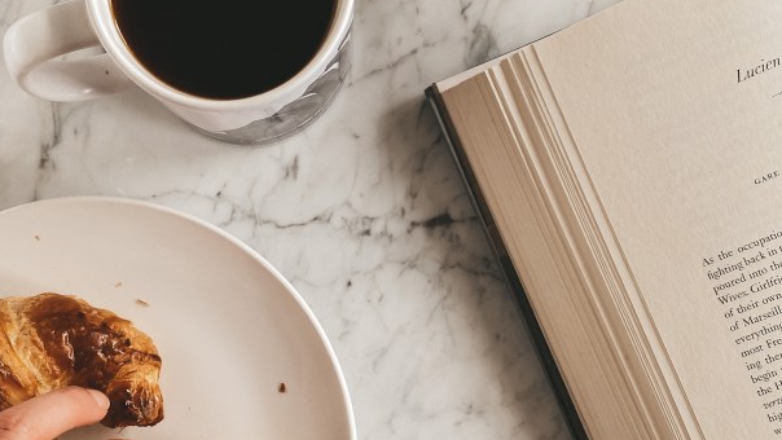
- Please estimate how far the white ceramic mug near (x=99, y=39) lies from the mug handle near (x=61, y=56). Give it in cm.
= 2.2
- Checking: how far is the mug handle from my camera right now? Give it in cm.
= 45.6
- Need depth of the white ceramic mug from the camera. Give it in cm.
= 44.0
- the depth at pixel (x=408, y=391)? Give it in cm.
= 52.7
